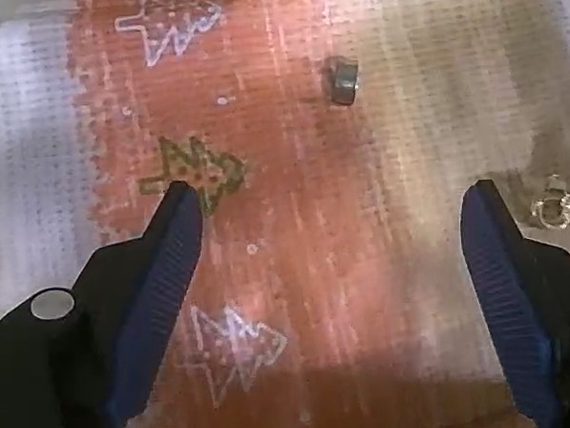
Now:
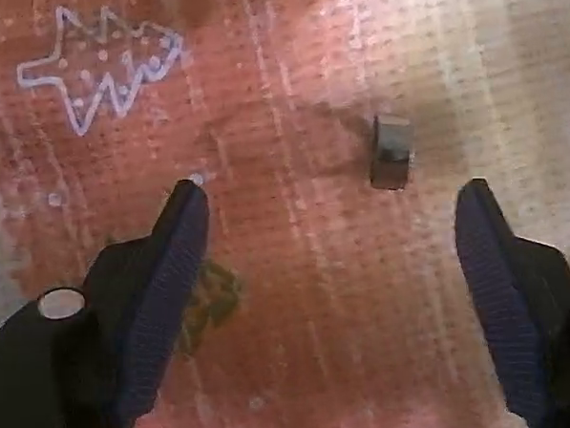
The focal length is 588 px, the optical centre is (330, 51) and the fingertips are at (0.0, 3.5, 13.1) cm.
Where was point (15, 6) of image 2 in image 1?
out of view
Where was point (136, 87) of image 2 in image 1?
[190, 35]
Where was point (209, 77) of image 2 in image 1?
[235, 33]
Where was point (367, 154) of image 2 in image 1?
[330, 89]
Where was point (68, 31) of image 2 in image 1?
[148, 2]
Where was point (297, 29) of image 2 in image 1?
[290, 8]
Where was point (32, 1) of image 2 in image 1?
out of view
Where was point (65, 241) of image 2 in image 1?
[131, 138]
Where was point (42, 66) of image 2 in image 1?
[132, 19]
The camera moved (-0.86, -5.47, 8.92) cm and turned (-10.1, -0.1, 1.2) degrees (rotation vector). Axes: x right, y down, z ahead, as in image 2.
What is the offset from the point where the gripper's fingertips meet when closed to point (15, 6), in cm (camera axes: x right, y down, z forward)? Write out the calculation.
Match in image 1: out of view, so can't triangulate
Depth by eye ≈ 14.5 cm
Right of the camera ≈ -8.7 cm
Down from the camera ≈ -1.2 cm
Offset = (right, down, depth) − fingertips = (-8.7, -1.2, 14.5) − (0.0, 3.5, 13.1) = (-8.7, -4.7, 1.4) cm
Between the fingers? no
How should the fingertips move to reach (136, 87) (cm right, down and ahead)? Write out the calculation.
Match in image 1: (190, 35)
Lens distortion: small
Without the rotation = (190, 35) rotated by (10.1, 0.1, -1.2) degrees = (187, -67)
Shift in y = -67 − 87 = -154 px
Pixels from centre = -67 − 51 = -118 px
Depth = (focal length × move down − pixels from centre × move ahead) ÷ shift = (588 × (-5.47) − (-118) × 8.92) ÷ (-154) = (-3216.36 − (-1052.56)) ÷ (-154) = -2163.8 ÷ (-154) = 14.1 cm
Right of the camera ≈ -4.9 cm
Down from the camera ≈ 0.9 cm
Offset = (right, down, depth) − fingertips = (-4.9, 0.9, 14.1) − (0.0, 3.5, 13.1) = (-4.9, -2.6, 1.0) cm
Between the fingers? no
